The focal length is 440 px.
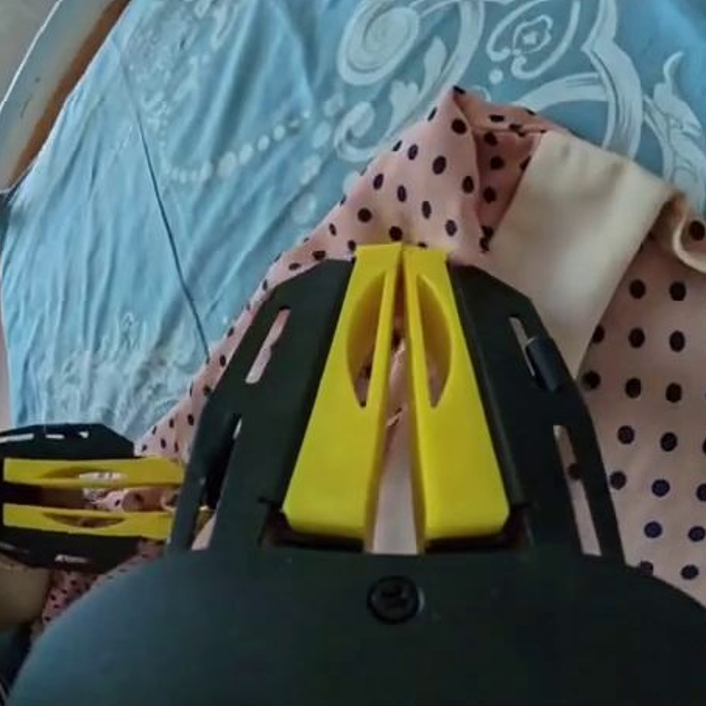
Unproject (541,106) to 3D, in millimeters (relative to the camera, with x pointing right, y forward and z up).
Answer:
(81, 156, 104)

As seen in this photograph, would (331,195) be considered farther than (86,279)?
No

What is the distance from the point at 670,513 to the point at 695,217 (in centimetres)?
10.7

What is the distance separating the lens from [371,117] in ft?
0.689

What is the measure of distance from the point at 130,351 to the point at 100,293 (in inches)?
3.40

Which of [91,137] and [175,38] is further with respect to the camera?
[91,137]

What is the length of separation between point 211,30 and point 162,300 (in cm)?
24.8

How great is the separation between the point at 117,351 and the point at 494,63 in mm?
352

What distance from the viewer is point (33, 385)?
47.3 cm

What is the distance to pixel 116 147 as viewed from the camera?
396 millimetres

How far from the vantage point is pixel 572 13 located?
0.468 ft

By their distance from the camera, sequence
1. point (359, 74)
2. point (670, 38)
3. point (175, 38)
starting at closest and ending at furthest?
point (670, 38)
point (359, 74)
point (175, 38)

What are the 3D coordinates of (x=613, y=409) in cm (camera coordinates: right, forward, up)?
(9.2, 14.1, -2.4)

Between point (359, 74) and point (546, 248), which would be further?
point (359, 74)

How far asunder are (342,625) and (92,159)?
548 mm

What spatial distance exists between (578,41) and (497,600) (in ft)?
0.684

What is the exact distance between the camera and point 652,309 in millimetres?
133

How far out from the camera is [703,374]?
4.80 inches

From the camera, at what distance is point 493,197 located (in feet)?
0.532

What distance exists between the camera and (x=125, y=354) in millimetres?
340

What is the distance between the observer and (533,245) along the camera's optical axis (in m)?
0.150

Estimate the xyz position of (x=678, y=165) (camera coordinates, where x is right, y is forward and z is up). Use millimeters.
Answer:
(122, 124, 65)

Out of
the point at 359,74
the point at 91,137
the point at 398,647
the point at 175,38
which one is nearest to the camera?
the point at 398,647
